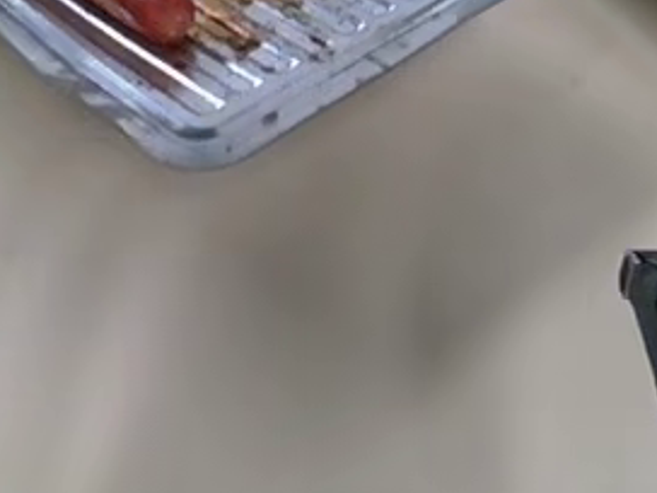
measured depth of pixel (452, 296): 255 mm.
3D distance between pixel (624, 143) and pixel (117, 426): 188 mm.
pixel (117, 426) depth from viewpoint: 220 mm.
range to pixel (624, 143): 314 mm.
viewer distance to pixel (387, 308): 250 mm.
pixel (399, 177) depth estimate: 291 mm.
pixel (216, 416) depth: 223 mm.
